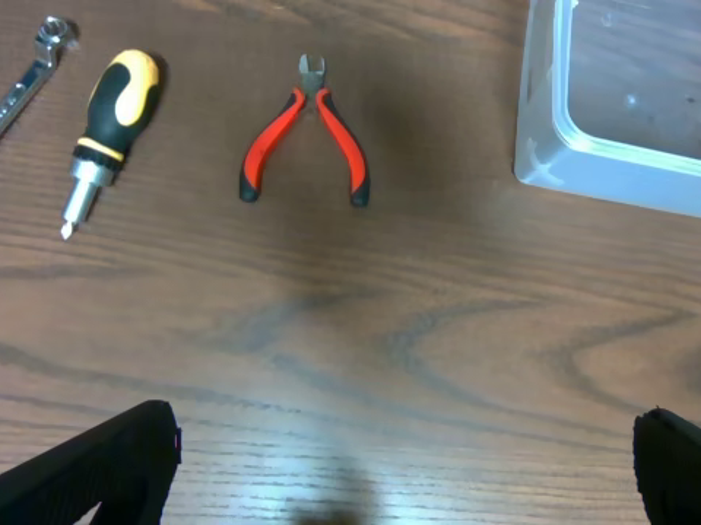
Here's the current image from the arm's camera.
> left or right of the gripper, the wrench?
left
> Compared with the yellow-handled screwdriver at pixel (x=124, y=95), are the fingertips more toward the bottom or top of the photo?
bottom
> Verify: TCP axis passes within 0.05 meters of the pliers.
nope
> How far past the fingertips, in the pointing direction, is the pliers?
around 0.272 meters
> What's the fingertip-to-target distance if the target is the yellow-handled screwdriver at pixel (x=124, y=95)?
around 0.279 meters
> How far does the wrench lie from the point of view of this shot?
around 0.296 meters
